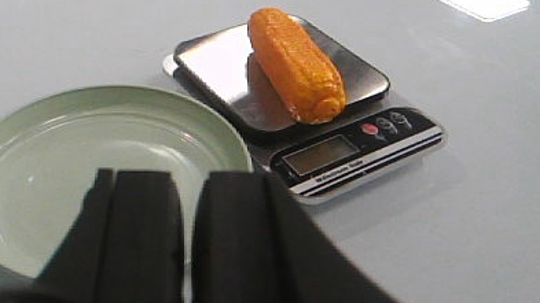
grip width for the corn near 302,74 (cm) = 4.4
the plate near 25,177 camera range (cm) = 47.7
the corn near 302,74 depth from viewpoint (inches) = 18.6
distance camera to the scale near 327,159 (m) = 0.475
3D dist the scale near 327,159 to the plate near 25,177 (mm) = 214
